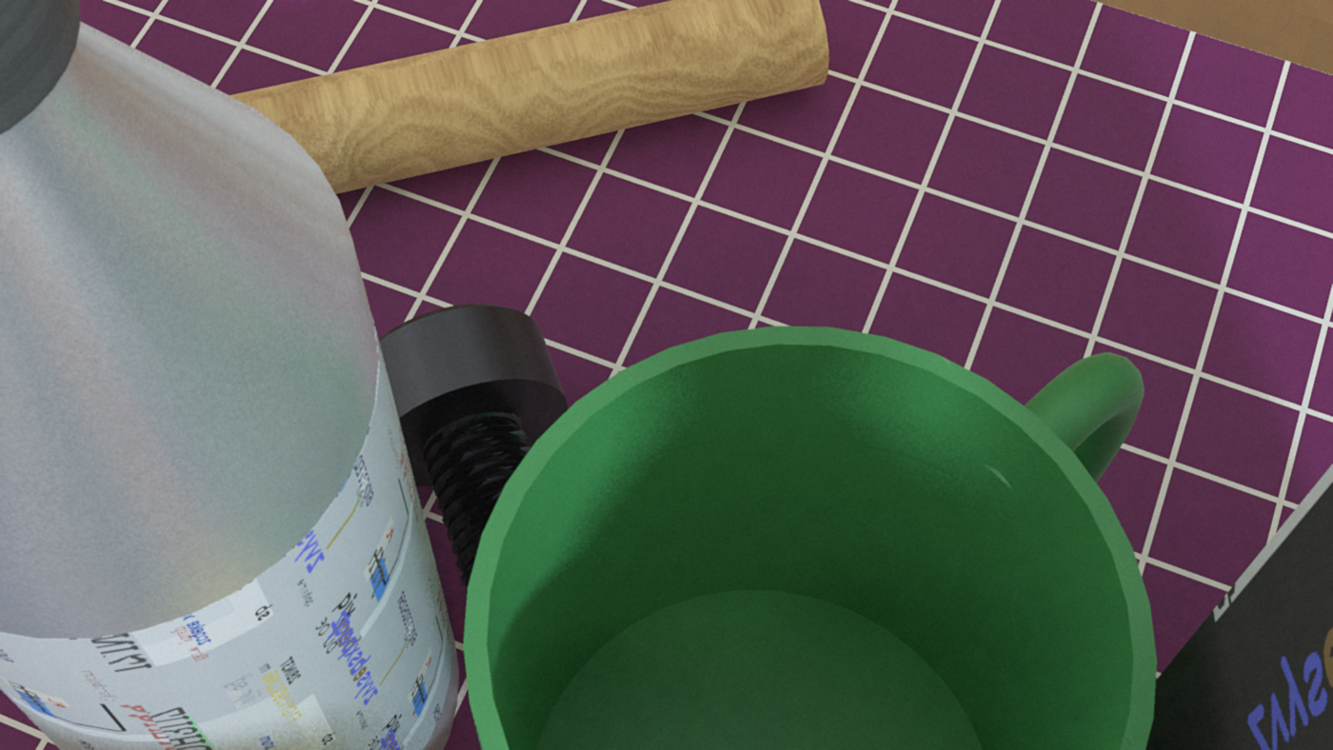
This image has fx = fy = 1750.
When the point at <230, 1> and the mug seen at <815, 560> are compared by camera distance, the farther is the point at <230, 1>.
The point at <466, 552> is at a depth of 12 inches.
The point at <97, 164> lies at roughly 7 inches from the camera.
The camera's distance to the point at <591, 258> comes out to 15 inches.
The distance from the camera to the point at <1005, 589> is 11 inches.
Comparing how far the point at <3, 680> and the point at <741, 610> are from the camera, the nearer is the point at <3, 680>.
